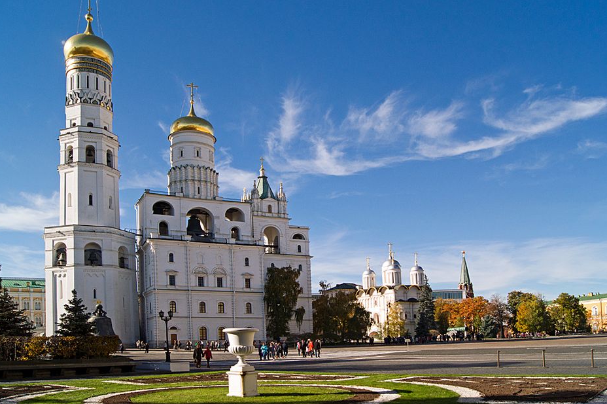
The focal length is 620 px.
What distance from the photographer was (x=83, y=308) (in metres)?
34.3

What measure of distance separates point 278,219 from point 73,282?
26.4 m

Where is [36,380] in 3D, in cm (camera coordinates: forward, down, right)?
(2400, 681, -1020)

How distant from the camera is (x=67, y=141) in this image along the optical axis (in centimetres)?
6186

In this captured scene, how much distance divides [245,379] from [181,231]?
53.0m

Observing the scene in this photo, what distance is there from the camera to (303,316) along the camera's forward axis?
2776 inches

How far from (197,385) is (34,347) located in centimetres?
1192

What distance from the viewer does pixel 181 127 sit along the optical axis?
7211 cm

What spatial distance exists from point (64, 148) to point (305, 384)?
1999 inches

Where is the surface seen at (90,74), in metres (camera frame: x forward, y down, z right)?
(62.85, -12.85, -21.45)

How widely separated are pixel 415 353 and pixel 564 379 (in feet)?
82.0

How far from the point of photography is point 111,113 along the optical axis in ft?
213

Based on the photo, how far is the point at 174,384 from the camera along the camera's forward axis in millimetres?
19558

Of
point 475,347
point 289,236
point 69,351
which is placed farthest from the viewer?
point 289,236

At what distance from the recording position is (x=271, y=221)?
75.6 metres

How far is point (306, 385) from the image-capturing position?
18.2 metres

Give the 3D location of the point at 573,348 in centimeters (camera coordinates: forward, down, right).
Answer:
(3667, 864, 1590)

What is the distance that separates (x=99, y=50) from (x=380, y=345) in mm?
44569

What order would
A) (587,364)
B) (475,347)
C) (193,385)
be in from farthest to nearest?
(475,347) → (587,364) → (193,385)

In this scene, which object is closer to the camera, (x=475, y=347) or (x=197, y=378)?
(x=197, y=378)

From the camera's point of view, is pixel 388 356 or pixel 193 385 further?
pixel 388 356

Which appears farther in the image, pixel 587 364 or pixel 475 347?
pixel 475 347

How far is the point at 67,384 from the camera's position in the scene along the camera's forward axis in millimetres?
20702
